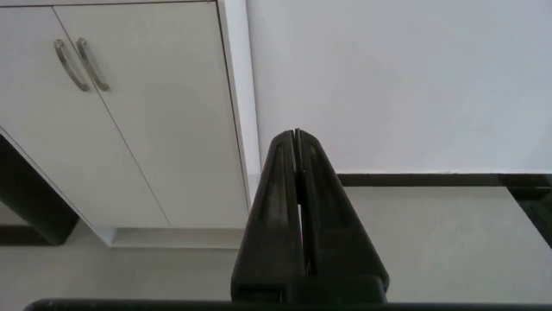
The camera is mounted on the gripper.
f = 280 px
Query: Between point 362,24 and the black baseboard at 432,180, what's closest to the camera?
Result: point 362,24
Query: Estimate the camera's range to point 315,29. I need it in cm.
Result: 77.5
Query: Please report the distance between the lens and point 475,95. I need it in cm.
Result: 90.7
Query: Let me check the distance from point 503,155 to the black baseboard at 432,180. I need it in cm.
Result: 27.2
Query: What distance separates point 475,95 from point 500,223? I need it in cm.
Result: 52.0
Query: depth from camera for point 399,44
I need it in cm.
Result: 79.7
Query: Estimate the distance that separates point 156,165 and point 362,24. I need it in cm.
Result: 66.1
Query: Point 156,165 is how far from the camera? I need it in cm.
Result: 71.9
